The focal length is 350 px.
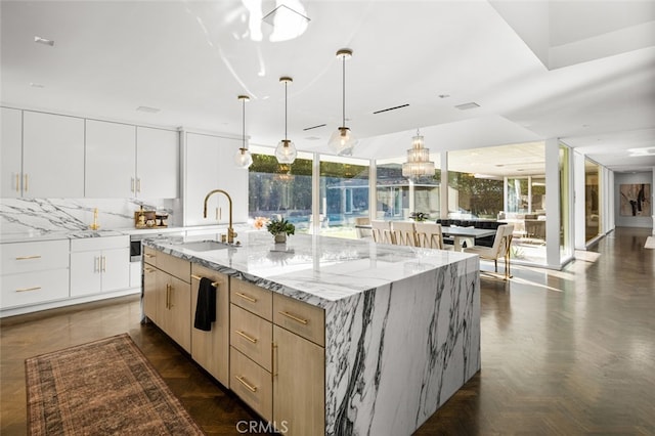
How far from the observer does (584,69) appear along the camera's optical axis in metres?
3.20

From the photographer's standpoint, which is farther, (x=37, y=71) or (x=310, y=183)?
(x=310, y=183)

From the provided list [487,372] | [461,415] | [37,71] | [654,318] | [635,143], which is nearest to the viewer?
[461,415]

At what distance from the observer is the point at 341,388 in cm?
159

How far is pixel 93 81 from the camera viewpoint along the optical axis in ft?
11.4

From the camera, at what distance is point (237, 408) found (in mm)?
2223

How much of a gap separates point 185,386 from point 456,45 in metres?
3.20

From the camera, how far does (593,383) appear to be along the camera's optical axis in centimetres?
251

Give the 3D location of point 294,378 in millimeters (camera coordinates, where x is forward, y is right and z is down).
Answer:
(1722, -162, 782)

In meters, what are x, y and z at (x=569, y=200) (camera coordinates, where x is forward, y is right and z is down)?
(7.32, 5.03, -0.37)

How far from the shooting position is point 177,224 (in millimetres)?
5785

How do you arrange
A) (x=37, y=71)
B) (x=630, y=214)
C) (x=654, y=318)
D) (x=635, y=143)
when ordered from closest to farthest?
(x=37, y=71) → (x=654, y=318) → (x=635, y=143) → (x=630, y=214)

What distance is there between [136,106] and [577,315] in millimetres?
5744

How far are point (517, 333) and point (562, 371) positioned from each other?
762 mm

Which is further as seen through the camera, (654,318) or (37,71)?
(654,318)

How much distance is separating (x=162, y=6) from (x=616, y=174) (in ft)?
61.4

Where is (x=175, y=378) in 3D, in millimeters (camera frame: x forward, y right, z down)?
(2613, -1127, 1187)

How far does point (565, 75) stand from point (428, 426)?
331 cm

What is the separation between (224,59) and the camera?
2973 mm

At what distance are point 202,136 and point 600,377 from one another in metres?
5.74

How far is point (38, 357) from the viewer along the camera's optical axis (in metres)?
2.96

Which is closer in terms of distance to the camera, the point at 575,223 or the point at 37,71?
the point at 37,71

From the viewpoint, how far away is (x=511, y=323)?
3.71m
